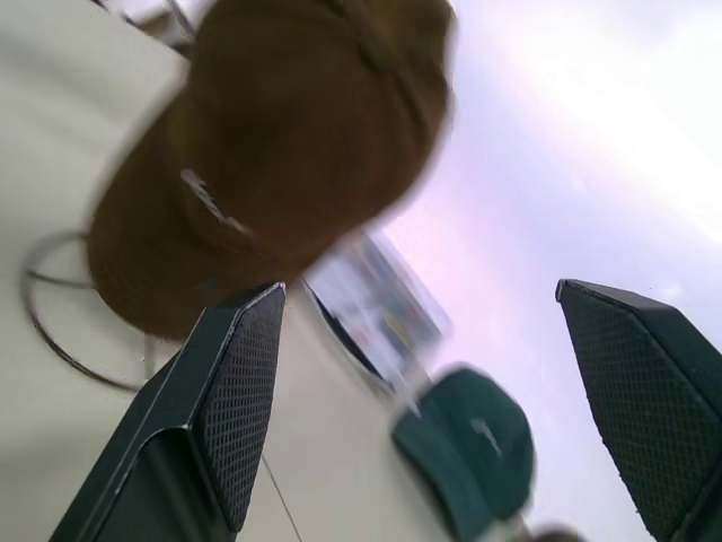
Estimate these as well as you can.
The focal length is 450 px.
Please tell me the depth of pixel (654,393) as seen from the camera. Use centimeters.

6.8 cm or so.

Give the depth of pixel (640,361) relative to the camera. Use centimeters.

Close to 7.2 cm.

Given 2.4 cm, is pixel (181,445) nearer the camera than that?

Nope.

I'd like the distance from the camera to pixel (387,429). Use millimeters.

Around 518 mm.

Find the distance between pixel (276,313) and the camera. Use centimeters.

Around 9.7 cm.

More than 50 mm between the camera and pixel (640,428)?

Yep.

